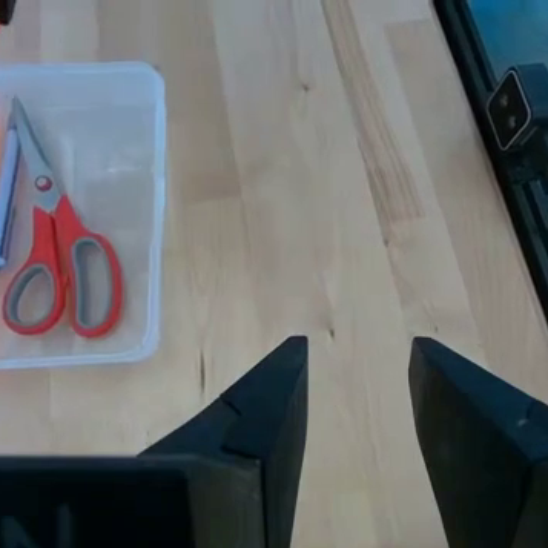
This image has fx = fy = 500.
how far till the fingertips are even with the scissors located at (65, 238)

9.2in.

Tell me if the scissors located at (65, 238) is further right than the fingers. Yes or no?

No.

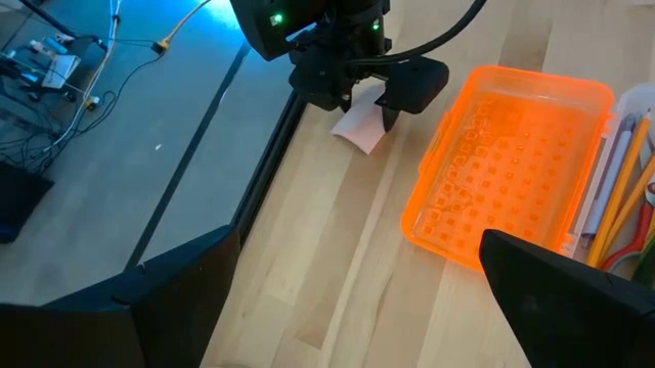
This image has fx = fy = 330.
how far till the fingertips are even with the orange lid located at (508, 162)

9.4in.

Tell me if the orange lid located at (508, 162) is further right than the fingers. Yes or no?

Yes.

